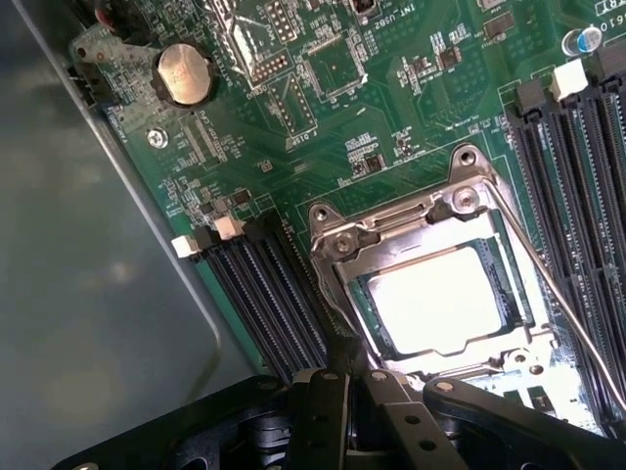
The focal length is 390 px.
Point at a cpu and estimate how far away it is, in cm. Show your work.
Pixel: (435, 300)
Opposite edges: (384, 325), (491, 288)
Apparent span = sqrt((491 - 384)^2 + (325 - 288)^2) = 113 px
Real span ≈ 4.3 cm
Depth = focal length * real span / apparent span = 390 * 4.3 / 113 = 14.8 cm
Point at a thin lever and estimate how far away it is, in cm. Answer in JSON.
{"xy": [562, 300], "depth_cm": 13.9}
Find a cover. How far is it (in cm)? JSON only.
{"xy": [401, 257], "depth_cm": 14.2}
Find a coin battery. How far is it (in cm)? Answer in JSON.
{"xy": [186, 72], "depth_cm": 13.3}
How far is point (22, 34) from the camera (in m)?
0.130
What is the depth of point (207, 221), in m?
0.160
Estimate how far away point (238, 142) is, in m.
0.144
